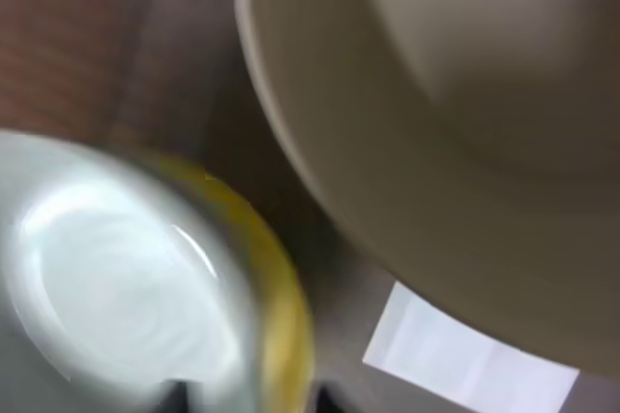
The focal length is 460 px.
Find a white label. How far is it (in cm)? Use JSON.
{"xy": [468, 357], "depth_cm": 17.7}
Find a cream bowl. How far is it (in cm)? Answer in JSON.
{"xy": [475, 141], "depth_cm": 16.3}
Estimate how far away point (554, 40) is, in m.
0.153
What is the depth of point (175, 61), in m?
0.195
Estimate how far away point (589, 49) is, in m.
0.151
